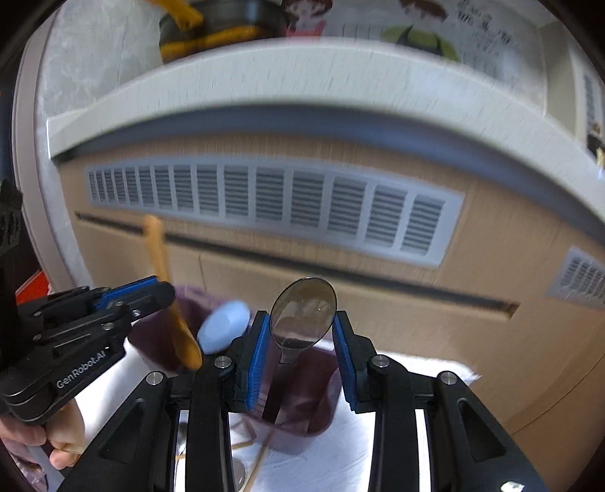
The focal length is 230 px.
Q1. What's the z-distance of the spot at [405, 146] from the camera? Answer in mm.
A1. 165 mm.

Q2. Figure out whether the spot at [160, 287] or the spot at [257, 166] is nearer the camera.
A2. The spot at [160, 287].

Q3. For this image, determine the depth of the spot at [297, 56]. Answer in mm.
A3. 127 mm.

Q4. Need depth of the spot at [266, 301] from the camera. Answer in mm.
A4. 302 mm.

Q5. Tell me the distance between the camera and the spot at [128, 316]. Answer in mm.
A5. 114 mm.

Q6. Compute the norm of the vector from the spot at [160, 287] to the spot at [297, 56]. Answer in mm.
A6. 200 mm.

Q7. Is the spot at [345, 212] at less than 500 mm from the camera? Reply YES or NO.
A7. YES.

